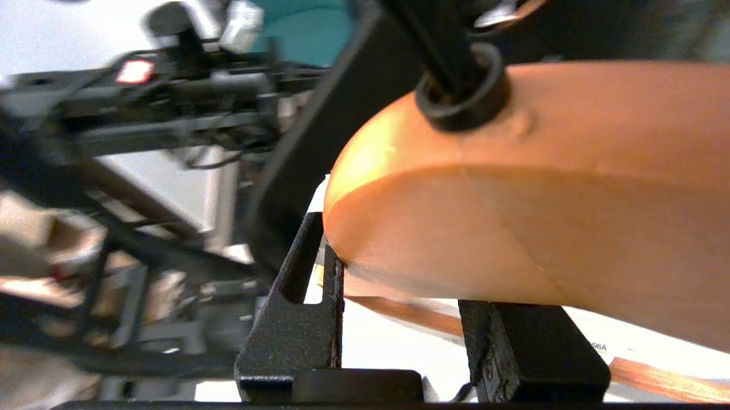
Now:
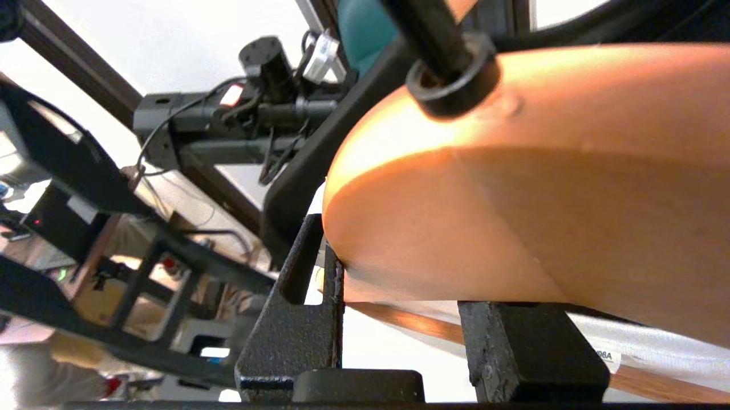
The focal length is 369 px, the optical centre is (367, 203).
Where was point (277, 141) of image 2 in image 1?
[199, 120]
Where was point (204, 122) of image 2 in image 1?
[101, 104]
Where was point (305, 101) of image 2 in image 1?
[229, 74]
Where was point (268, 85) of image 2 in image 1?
[180, 58]
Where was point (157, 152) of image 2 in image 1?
[46, 145]
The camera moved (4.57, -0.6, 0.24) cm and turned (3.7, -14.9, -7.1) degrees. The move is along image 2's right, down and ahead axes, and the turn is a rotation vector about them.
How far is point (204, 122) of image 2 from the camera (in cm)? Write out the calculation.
In image 1: (101, 104)
Lens distortion: small
Corrected for the turn = (101, 104) rotated by (-3.7, 14.9, 7.1) degrees = (239, 118)
Shift in x = 239 - 204 = 35 px
Pixels from centre = 239 - 367 = -128 px
Depth = (focal length * move right - pixels from centre * move ahead) / shift = (369 * 4.57 - (-128) * 0.24) / 35 = (1686.33 - (-30.72)) / 35 = 1717.05 / 35 = 49.1 cm
